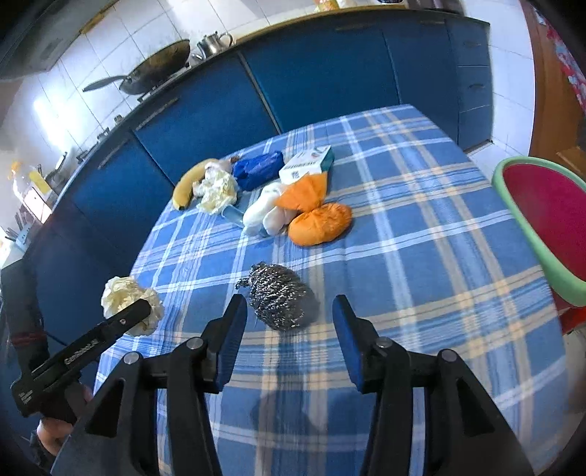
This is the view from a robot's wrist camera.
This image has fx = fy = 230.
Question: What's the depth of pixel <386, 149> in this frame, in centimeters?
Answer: 26.7 cm, roughly.

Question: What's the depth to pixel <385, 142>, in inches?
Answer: Depth: 10.9 in.

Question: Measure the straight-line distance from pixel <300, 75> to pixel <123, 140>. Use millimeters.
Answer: It's about 562 mm.

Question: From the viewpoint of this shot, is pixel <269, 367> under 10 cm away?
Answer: No.

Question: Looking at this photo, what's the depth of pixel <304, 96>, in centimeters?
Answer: Somewhere near 57.3 cm.

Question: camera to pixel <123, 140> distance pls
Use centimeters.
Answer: Estimated at 48.6 cm.

